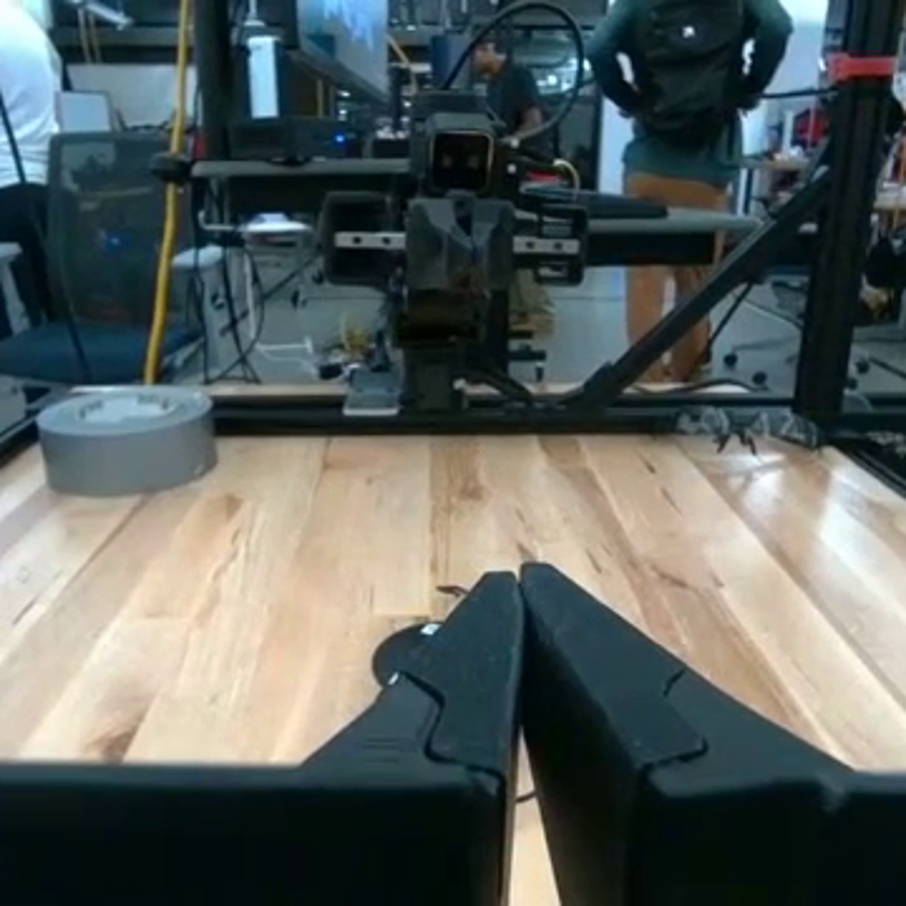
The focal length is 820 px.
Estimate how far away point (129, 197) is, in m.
2.032
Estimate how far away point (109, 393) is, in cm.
72.5
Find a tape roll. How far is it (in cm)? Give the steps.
Position in the image: (129, 436)
Endpoints: (43, 451), (213, 431)
Size in pixels = sqrt((213 - 43)**2 + (451 - 431)**2) = 171 px
Actual size ~ 13.3 cm
Distance = focal length * actual size / size in pixels = 820 * 13.3 / 171 = 63.8 cm
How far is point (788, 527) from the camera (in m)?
0.600
